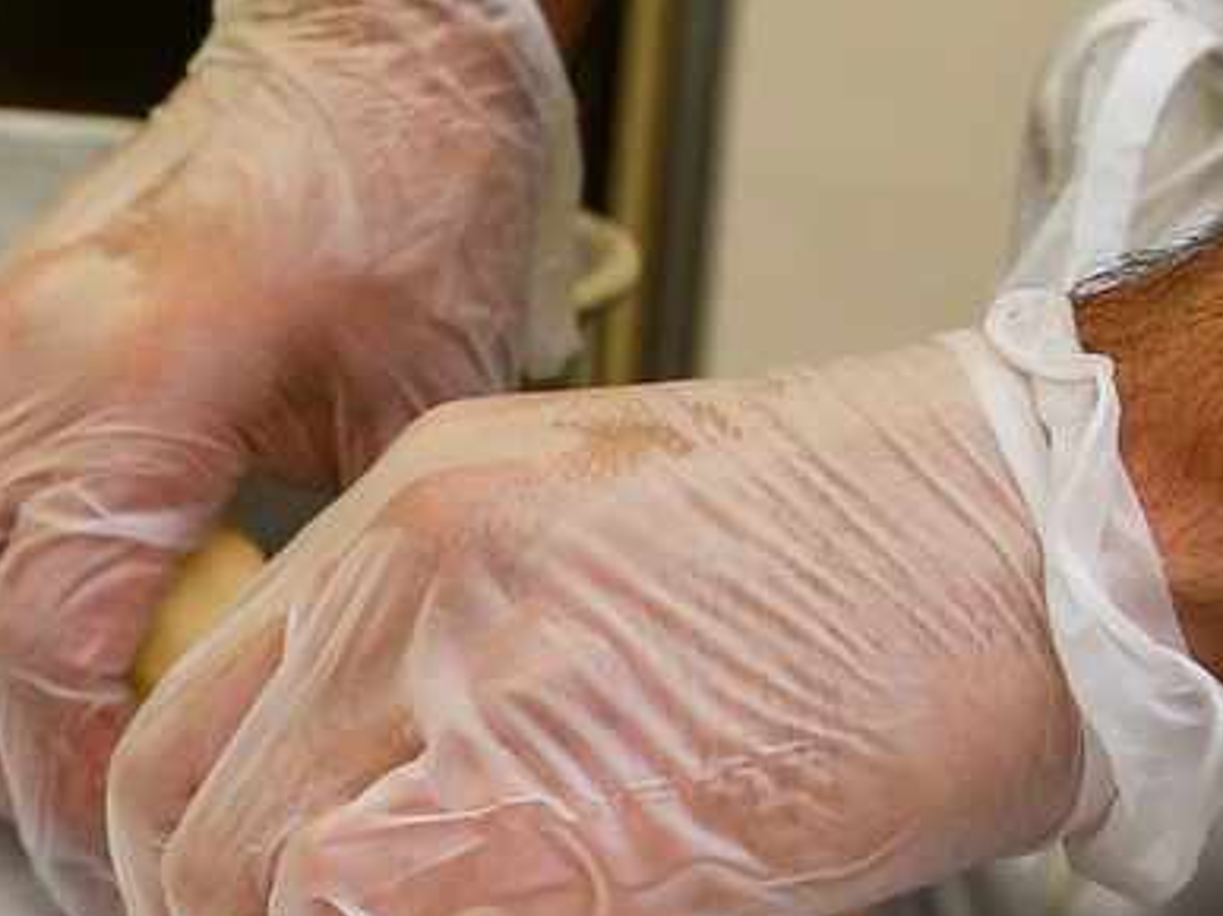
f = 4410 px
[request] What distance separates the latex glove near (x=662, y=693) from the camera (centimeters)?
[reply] Approximately 55.8 cm.
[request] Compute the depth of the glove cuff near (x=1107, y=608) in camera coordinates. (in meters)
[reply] Approximately 0.541 m.
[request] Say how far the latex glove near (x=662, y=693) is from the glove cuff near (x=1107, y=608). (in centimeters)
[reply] Approximately 5.8 cm.
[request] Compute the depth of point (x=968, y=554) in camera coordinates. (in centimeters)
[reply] Approximately 55.0 cm.
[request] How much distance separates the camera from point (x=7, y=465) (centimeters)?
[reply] Approximately 66.3 cm.
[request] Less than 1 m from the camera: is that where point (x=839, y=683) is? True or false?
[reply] True.
